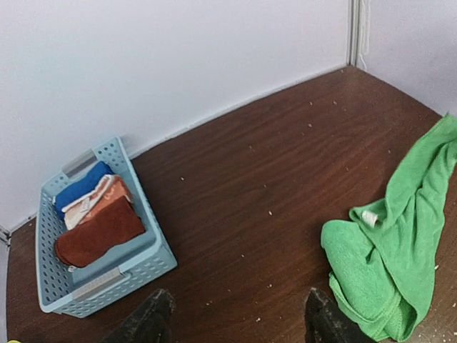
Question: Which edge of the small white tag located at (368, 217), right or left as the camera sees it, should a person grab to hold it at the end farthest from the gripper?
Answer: Right

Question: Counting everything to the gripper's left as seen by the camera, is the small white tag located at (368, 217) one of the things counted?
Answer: No

